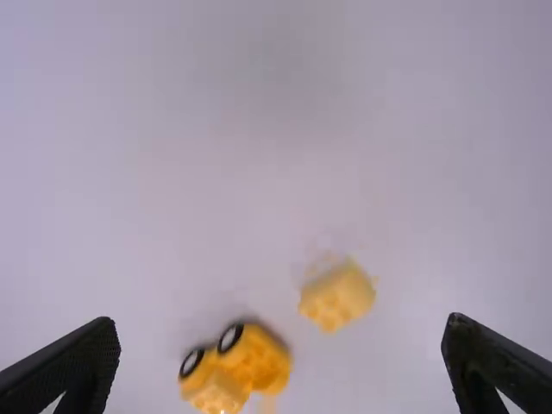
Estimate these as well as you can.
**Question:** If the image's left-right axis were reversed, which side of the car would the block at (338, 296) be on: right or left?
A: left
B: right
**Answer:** A: left

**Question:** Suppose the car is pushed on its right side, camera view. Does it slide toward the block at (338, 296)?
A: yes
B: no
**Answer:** B: no

